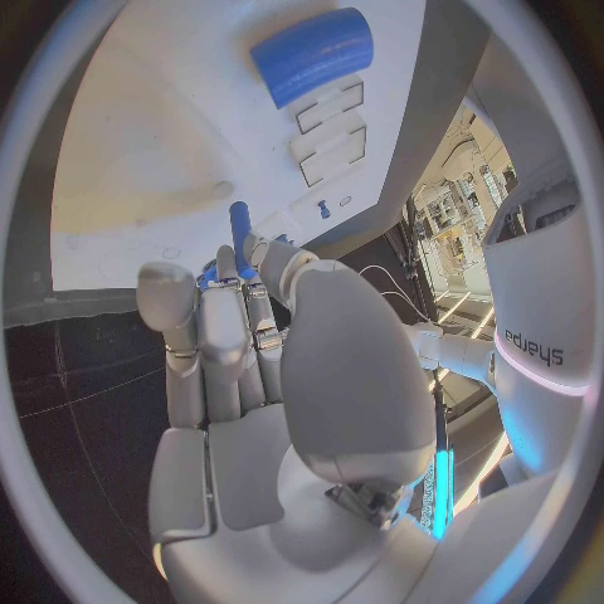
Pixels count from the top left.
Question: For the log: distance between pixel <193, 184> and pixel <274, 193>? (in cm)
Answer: roughly 9.3 cm

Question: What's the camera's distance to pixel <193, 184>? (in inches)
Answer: roughly 4.4 in

